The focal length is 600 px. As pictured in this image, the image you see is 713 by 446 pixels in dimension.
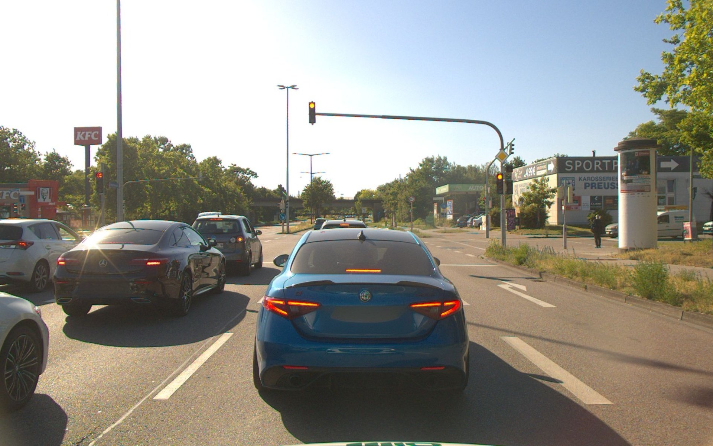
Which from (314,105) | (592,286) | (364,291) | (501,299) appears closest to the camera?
(364,291)

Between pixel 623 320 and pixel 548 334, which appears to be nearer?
pixel 548 334

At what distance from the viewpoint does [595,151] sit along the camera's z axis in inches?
2184

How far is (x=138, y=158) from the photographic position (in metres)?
71.7

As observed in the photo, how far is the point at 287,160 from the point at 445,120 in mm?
38148

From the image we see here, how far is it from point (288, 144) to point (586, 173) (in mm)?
29118

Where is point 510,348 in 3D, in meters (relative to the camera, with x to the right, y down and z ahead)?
(1.81, 1.50, 7.34)

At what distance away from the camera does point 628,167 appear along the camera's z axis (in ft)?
74.4

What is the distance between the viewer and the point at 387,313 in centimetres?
458

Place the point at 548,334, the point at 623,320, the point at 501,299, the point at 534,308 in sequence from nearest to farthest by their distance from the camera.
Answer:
the point at 548,334 < the point at 623,320 < the point at 534,308 < the point at 501,299

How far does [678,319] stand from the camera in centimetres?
980

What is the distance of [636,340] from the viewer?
7960 mm

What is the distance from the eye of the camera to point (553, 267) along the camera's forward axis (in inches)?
688

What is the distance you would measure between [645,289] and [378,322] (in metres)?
8.67

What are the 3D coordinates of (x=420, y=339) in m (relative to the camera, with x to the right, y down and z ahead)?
(0.44, 0.87, 4.58)

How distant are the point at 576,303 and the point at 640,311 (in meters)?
1.16

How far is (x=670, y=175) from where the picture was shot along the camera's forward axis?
5582 cm

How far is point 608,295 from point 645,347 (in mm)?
5542

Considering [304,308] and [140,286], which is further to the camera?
[140,286]

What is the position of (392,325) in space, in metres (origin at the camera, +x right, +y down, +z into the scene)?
(0.23, 0.77, 4.58)

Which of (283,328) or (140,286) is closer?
(283,328)

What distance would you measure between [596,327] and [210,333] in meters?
5.59

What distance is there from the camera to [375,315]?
4655 millimetres
